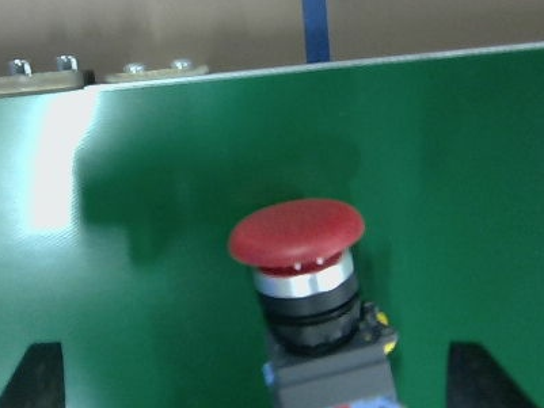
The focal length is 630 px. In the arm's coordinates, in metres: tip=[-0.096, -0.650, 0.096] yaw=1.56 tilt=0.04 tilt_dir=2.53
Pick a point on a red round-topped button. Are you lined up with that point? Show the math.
Red round-topped button: pixel (315, 302)
Spot straight below the gripper: (249, 298)
Gap right in the picture ≈ 0.019 m
Gap up in the picture ≈ 0.002 m
Picture right, in the arm's axes = (cos(yaw), sin(yaw)) = (cos(1.56), sin(1.56)) = (0.011, 1.000)
Picture up, in the arm's axes = (-sin(yaw), cos(yaw)) = (-1.000, 0.011)
Move = gap right × picture right + gap up × picture up = 0.019 × (0.011, 1.000) + 0.002 × (-1.000, 0.011) = (-0.002, 0.019) m
Goal = tip + move = (-0.096, -0.650) + (-0.002, 0.019) = (-0.098, -0.631) m
Length of the move = √((-0.002)² + 0.019²) = 0.019 m
Lined up (within 0.02 m)? 0.019 < 0.02, so yes
